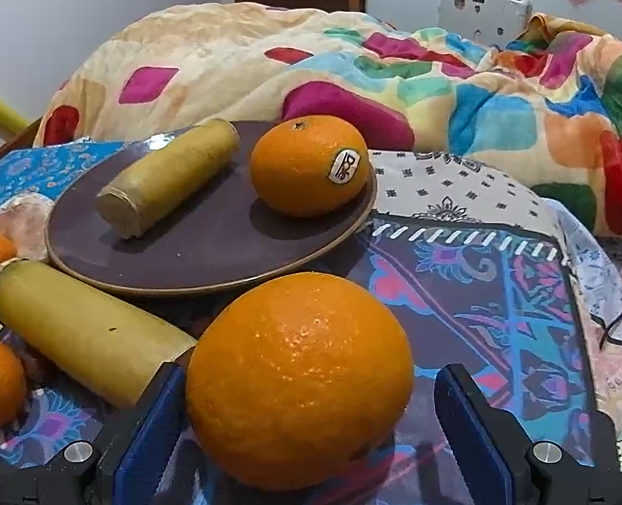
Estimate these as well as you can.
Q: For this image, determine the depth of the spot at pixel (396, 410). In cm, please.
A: approximately 9.8 centimeters
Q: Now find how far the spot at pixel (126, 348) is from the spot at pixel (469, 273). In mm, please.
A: approximately 155 millimeters
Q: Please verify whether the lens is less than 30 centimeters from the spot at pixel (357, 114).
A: no
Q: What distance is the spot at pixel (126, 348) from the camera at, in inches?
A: approximately 4.7 inches
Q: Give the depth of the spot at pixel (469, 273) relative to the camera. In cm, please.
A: approximately 18.9 centimeters
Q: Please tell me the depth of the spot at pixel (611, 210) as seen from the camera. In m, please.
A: approximately 0.391 meters
